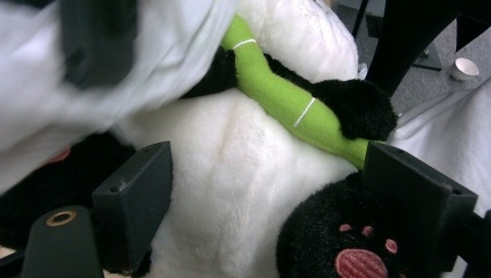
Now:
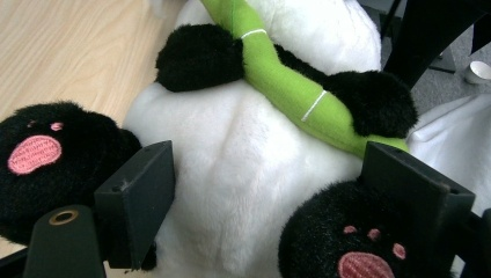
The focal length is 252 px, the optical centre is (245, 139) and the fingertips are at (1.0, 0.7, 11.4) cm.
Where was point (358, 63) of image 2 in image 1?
[340, 72]
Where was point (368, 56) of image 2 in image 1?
[348, 65]
